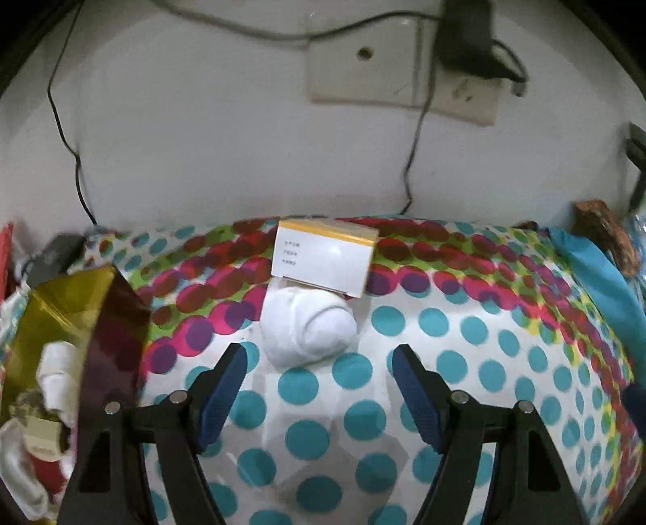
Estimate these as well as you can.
> in the picture how much farther away the point at <412, 202> is than the point at <329, 389>
About 10.1 cm
> Tell which is farther away: the point at <208, 151> or the point at <300, 369>.
The point at <208, 151>
> What's the depth to the point at <506, 241>?
About 22.8 cm
